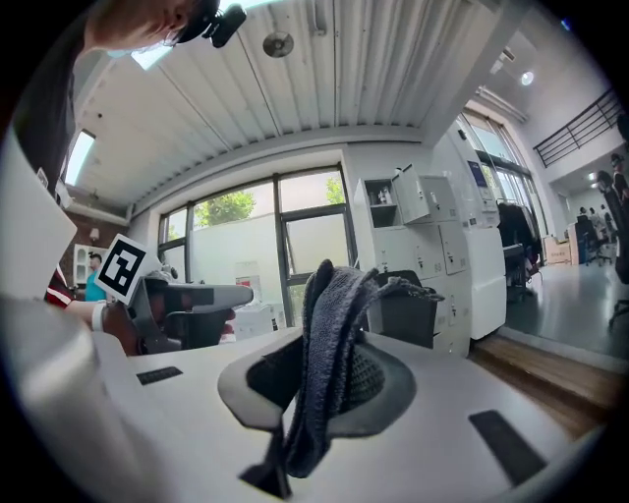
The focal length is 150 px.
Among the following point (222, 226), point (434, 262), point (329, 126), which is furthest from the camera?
point (222, 226)

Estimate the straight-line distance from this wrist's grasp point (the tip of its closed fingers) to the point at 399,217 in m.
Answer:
1.316

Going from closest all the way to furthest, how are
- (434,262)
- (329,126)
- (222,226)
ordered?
(434,262) → (329,126) → (222,226)

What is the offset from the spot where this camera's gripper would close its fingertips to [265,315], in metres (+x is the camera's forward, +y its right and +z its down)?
(1.313, -0.537, 0.591)

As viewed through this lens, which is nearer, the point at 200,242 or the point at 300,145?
the point at 300,145

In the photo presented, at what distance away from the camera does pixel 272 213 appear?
2004mm

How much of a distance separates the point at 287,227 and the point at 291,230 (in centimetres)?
7.1

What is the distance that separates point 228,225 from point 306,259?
1314 millimetres

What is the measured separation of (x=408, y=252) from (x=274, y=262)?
1552 millimetres

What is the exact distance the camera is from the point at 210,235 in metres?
2.074

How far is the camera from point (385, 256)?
1091 millimetres

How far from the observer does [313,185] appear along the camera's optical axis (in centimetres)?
204.7

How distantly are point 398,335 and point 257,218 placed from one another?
210.5 cm

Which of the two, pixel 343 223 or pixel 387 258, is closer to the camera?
pixel 387 258

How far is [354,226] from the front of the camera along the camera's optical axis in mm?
1780

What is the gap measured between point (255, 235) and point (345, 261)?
4.278ft

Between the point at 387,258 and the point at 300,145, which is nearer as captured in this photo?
the point at 387,258

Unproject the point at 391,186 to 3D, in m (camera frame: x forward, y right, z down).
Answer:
(1.201, 0.656, -0.605)

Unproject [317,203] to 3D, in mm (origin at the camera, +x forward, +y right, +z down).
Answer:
(2005, -12, -685)

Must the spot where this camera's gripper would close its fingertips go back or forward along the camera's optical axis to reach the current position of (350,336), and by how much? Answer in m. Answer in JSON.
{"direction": "back", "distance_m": 0.033}

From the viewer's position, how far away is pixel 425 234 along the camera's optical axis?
1.083m

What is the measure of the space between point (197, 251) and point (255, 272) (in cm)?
151.5

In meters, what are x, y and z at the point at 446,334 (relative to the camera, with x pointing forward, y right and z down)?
(0.972, 1.122, 0.715)

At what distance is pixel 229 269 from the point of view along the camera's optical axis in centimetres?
198.6

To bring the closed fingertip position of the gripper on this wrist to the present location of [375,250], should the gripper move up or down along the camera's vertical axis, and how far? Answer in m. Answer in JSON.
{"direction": "up", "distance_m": 0.078}

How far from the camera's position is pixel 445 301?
1.004 m

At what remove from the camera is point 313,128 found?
1639mm
